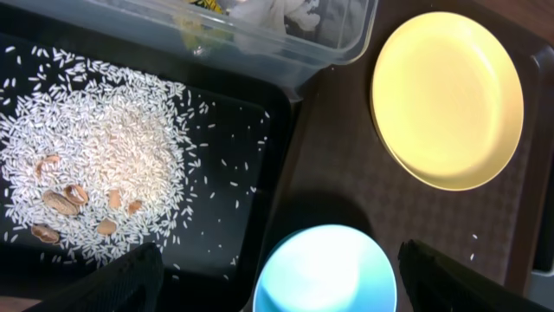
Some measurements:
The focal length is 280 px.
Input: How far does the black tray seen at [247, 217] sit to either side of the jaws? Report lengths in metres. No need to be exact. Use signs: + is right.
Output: -0.03
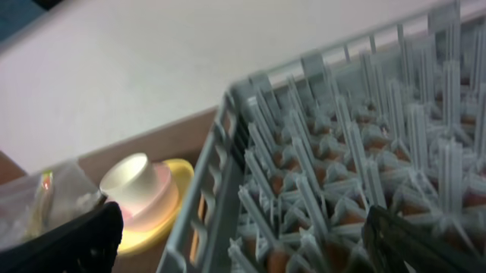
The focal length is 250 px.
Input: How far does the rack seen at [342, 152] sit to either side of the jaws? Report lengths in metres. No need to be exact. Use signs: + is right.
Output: 0.13
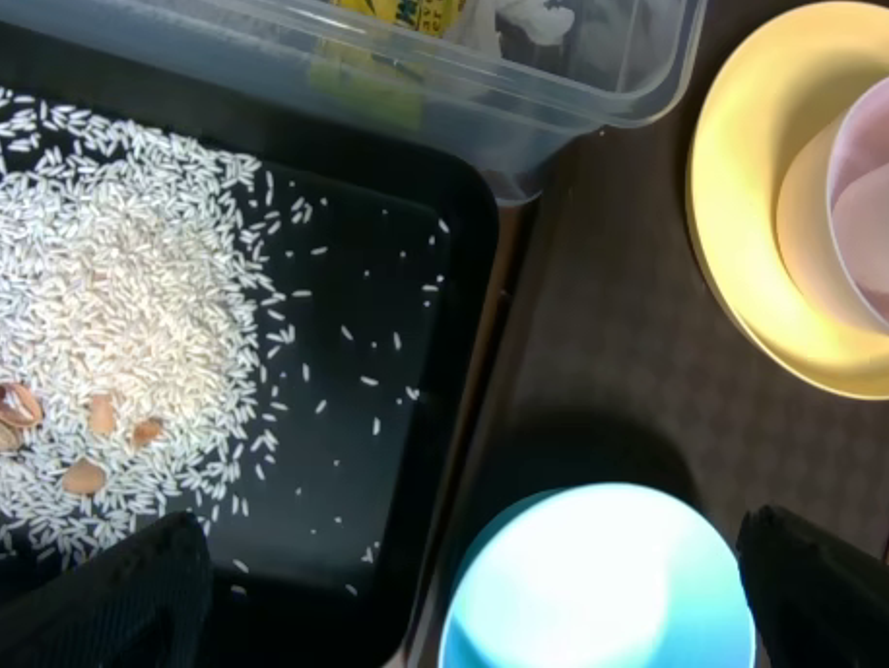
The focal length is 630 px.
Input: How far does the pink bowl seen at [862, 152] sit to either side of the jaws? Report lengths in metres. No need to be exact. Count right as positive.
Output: 0.18
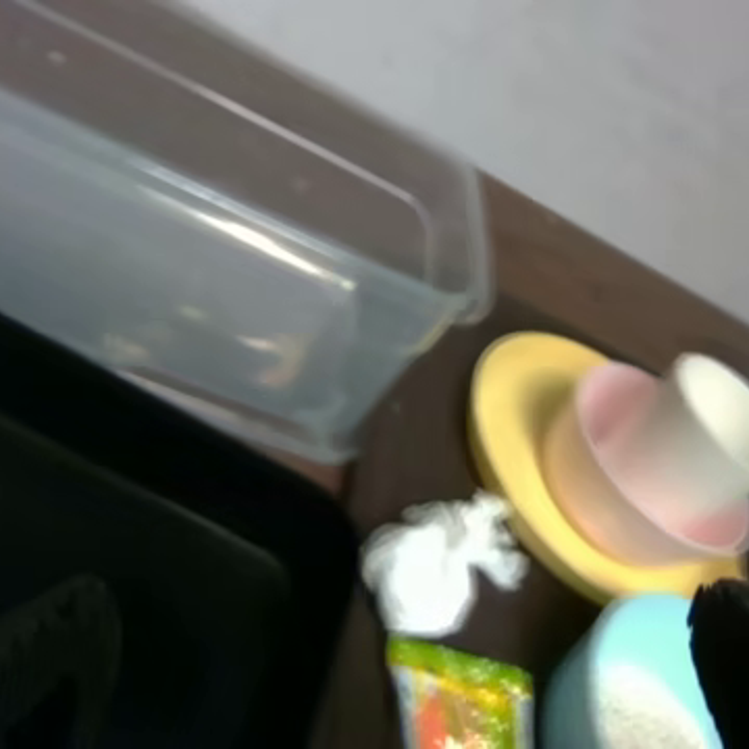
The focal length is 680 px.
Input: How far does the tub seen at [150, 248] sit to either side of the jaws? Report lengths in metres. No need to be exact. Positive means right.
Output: -0.09
